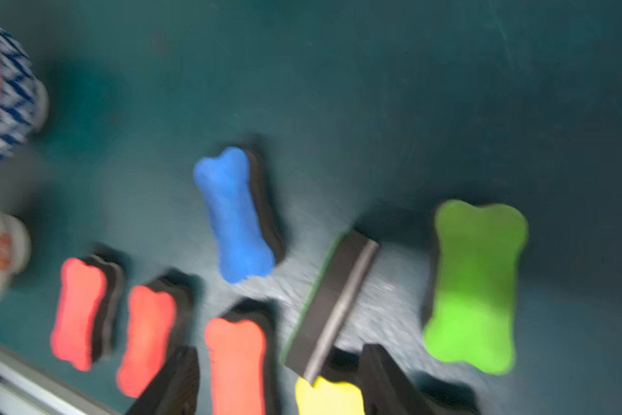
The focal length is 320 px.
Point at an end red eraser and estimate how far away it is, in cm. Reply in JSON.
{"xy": [246, 410], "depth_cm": 18.6}
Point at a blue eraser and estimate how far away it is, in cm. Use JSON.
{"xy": [223, 173], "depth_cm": 18.8}
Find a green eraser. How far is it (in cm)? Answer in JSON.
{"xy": [480, 233], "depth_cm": 14.8}
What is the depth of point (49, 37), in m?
0.267
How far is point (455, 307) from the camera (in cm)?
15.1
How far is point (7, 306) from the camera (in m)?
0.282
